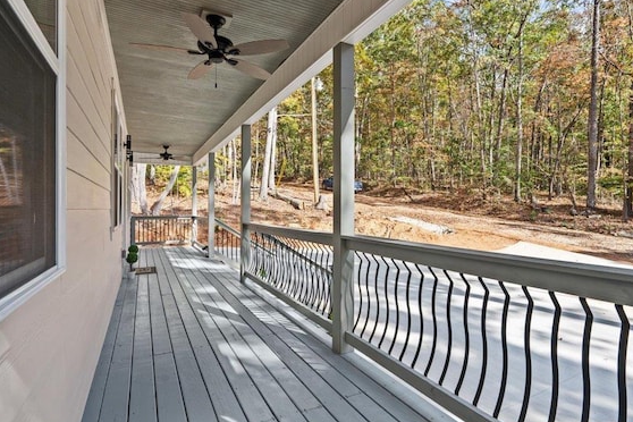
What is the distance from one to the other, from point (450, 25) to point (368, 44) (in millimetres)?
3444

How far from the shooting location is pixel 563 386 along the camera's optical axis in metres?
2.64

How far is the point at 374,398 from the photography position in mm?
2168

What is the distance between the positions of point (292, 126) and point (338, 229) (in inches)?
742

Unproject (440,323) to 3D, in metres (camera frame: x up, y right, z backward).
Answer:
(-1.30, 1.44, -4.28)

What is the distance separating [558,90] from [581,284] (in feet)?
49.2

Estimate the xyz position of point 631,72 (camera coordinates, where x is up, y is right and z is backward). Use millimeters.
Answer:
(3770, 8534, -9762)

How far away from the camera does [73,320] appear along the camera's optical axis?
5.50 feet

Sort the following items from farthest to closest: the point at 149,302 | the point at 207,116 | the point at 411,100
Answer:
1. the point at 411,100
2. the point at 207,116
3. the point at 149,302

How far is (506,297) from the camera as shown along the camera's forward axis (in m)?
1.67

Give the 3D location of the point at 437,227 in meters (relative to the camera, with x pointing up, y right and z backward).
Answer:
(-0.56, 4.17, -12.65)

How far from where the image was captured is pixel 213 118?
609 cm

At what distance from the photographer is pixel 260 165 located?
2523 centimetres

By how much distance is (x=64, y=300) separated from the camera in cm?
148

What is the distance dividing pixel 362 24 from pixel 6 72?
2115mm

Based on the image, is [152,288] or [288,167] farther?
[288,167]

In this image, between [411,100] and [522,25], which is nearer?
[522,25]

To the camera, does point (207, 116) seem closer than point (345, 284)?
No

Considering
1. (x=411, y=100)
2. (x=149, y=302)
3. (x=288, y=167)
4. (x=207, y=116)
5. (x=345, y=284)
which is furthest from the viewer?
(x=288, y=167)

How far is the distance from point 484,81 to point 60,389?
17.0 m

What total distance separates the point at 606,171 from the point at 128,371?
14.2m

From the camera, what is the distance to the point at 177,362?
2678mm

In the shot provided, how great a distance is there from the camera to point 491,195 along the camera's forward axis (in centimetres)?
1499
